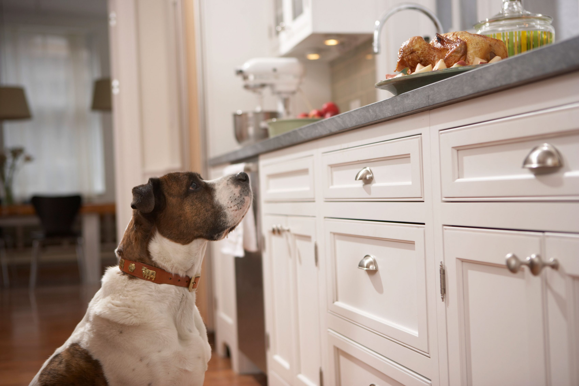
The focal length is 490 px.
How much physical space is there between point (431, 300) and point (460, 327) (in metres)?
0.10

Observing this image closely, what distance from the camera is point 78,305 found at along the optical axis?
4.52 m

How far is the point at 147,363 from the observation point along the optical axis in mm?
1263

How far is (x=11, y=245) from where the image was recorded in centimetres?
721

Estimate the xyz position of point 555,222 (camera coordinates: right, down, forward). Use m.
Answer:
(0.41, 0.05, 0.75)

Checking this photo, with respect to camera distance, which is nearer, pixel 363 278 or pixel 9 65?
pixel 363 278

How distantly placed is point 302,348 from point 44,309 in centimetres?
349

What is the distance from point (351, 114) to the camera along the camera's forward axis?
1.29 metres

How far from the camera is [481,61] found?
1.09 metres

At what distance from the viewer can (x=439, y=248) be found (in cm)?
101

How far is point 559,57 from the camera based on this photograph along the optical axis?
2.32ft

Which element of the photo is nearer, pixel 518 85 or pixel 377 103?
pixel 518 85

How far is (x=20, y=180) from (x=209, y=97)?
5460 millimetres

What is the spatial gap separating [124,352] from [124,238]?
1.10 feet

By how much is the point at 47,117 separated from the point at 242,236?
255 inches

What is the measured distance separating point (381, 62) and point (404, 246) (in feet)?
5.06

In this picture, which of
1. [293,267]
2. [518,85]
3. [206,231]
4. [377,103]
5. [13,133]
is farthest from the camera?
[13,133]

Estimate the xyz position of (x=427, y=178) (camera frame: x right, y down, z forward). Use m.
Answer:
(0.29, -0.03, 1.03)

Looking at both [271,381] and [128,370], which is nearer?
[128,370]

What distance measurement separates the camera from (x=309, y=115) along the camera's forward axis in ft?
7.44

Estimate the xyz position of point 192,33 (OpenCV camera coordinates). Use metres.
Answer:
(-0.66, -1.09, 3.33)

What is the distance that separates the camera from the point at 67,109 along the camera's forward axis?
7.57m

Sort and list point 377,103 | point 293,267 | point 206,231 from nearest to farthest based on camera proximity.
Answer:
point 377,103
point 206,231
point 293,267
